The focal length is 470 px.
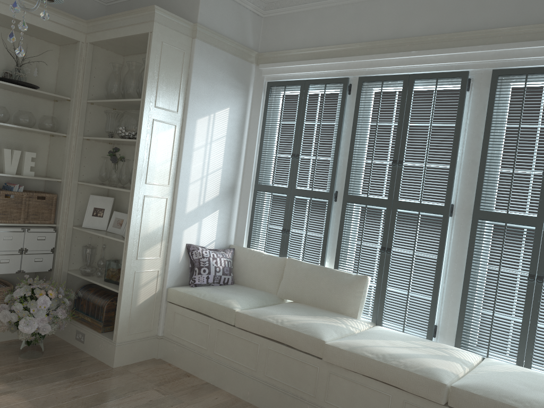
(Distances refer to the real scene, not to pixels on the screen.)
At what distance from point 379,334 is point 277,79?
246 cm

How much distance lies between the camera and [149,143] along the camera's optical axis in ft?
12.2

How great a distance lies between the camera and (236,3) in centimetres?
422

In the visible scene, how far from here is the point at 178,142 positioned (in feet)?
12.9

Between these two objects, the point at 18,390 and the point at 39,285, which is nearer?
the point at 18,390

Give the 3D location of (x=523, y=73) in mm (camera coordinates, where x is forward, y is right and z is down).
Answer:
(3095, 1649, -860)

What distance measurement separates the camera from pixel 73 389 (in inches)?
128

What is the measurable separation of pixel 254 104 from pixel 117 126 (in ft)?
4.30

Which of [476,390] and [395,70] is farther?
[395,70]

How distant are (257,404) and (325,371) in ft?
2.10

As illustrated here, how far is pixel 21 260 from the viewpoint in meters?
3.99

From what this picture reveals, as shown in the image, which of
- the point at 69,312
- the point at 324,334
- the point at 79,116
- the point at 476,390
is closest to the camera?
the point at 476,390

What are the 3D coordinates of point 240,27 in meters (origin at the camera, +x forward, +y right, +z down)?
(4.31, -0.28, -1.61)

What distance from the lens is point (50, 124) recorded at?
4141mm

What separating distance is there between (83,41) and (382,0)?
2.60 m

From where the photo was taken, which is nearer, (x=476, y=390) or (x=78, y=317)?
(x=476, y=390)

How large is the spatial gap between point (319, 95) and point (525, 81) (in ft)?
5.40

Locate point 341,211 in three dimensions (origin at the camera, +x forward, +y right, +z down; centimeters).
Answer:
(387, 57, 6)

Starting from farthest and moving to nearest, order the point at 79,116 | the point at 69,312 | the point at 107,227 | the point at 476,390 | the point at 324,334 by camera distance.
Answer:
the point at 107,227 → the point at 79,116 → the point at 69,312 → the point at 324,334 → the point at 476,390

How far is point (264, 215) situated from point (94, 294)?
163cm

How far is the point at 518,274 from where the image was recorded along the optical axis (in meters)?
3.04

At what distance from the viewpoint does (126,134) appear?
3.91m

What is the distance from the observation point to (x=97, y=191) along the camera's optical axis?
4.43 meters
